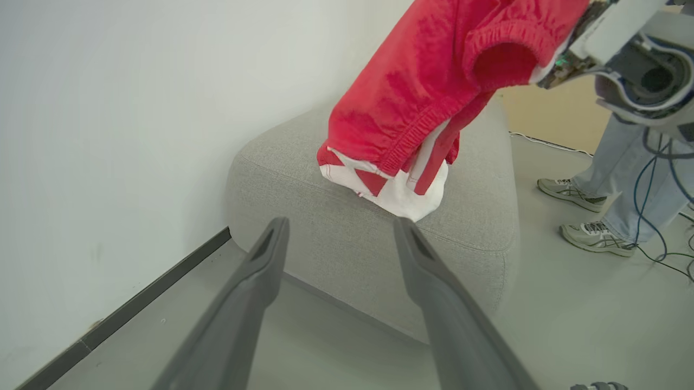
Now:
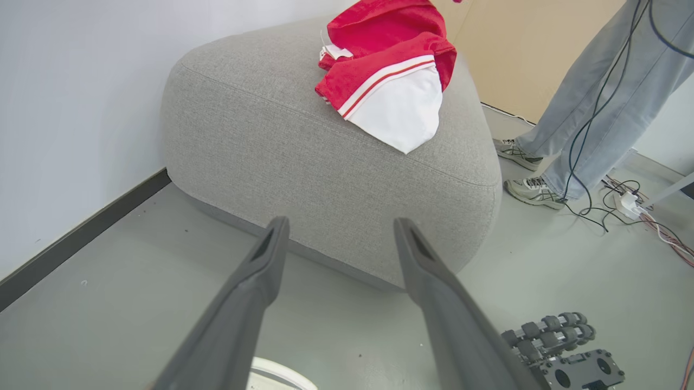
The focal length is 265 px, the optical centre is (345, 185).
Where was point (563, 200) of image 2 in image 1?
[631, 246]
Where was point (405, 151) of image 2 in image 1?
[412, 222]
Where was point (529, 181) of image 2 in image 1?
[587, 226]
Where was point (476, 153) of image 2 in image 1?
[483, 219]
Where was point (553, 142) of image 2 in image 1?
[614, 180]
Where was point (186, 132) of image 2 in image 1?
[242, 205]
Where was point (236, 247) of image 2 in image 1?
[282, 295]
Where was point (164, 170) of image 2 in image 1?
[226, 228]
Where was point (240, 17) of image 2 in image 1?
[289, 101]
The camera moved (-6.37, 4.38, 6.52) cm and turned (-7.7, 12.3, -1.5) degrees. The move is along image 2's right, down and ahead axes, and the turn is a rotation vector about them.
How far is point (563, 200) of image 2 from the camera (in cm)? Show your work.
In image 1: (631, 246)
Lens distortion: too large to triangulate
Estimated depth ≈ 93.0 cm
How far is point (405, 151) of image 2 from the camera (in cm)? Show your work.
In image 1: (412, 222)
Lens distortion: small
With the camera's turn undone = (412, 222) rotated by (7.7, -12.3, 1.5) degrees = (353, 186)
Disparity in x = 353 - 405 = -52 px
Pixels from centre = 353 - 345 = 8 px
Depth = (focal length * move right - pixels from centre * move ahead) / disparity = (265 * (-6.37) - 8 * 6.52) / (-52) = (-1688.05 - 52.16) / (-52) = -1740.21 / (-52) = 33.5 cm
